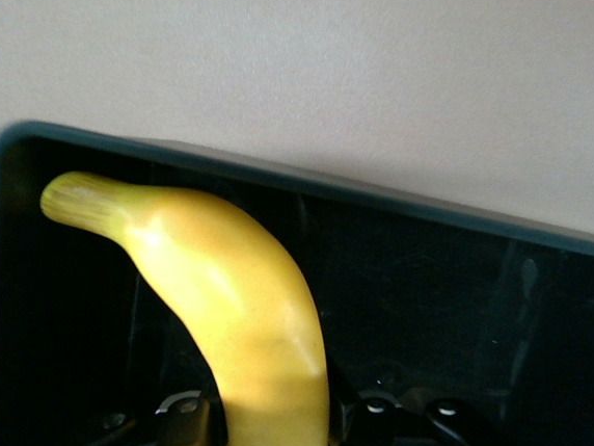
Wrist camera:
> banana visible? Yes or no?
yes
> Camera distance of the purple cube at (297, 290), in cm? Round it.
This photo doesn't show any purple cube.
